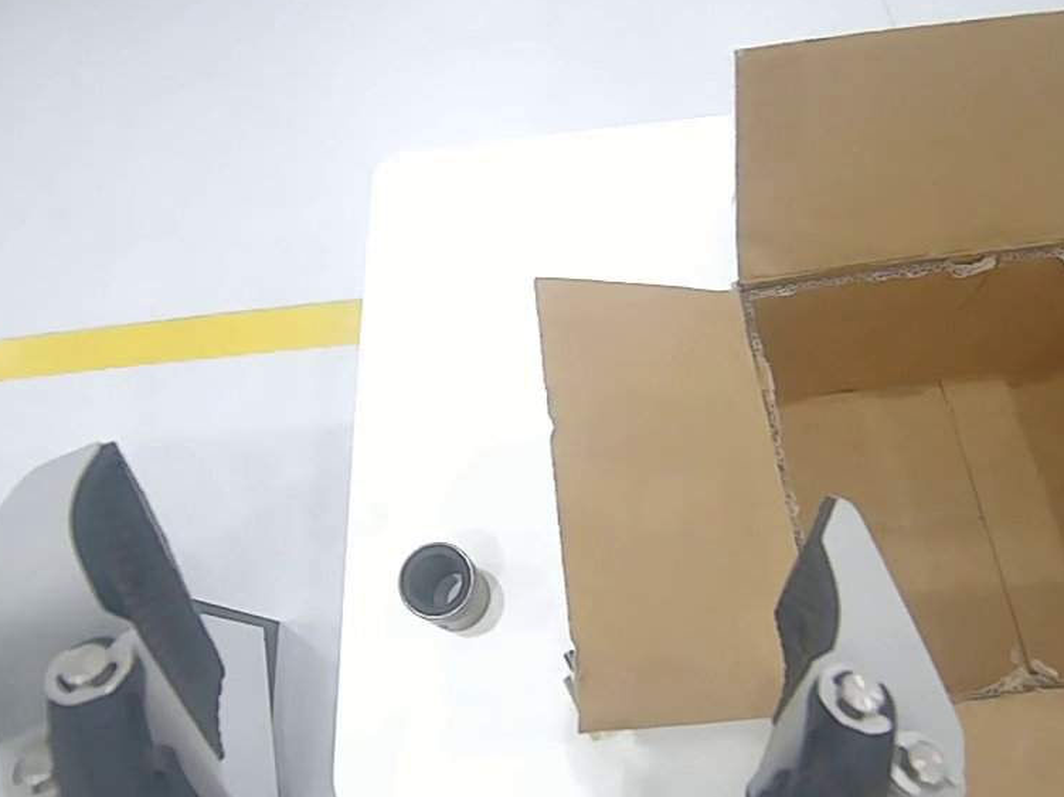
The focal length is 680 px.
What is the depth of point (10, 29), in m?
1.767
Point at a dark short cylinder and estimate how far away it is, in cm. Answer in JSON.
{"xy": [442, 586], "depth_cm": 44.3}
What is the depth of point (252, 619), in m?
1.057
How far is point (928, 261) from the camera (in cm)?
37.3
